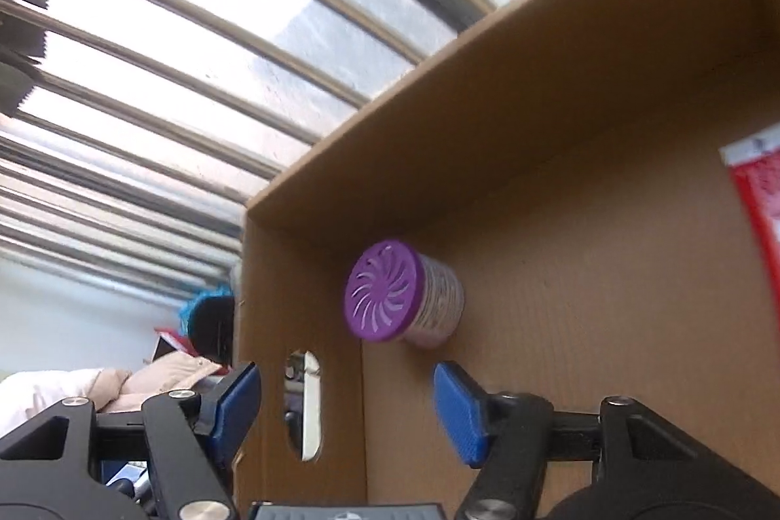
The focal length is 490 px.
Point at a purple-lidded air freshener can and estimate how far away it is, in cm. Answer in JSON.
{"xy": [405, 294], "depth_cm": 28.5}
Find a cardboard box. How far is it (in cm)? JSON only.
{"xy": [550, 155], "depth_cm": 27.8}
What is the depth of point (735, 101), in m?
0.187
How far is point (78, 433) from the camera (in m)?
0.070
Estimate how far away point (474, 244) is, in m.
0.313
